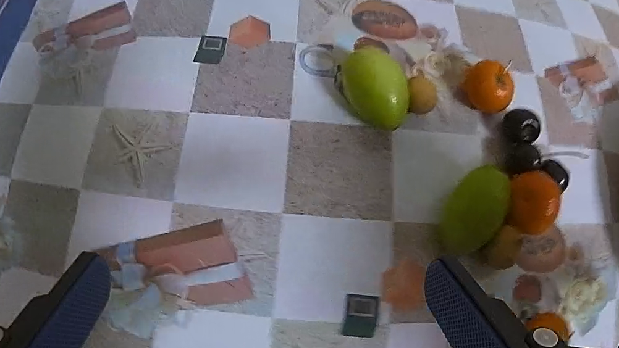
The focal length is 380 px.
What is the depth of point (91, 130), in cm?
24.6
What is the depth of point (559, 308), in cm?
18.0
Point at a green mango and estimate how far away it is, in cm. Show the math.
Pixel: (375, 86)
Edge pixels: (369, 47), (381, 128)
Span in the image = sqrt((381 - 369)^2 + (128 - 47)^2) = 82 px
Real span: about 5.0 cm
Depth = focal length * real span / span in the image = 380 * 5.0 / 82 = 23.2 cm
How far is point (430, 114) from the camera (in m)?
0.240
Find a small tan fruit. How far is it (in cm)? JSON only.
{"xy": [424, 97], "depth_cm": 22.5}
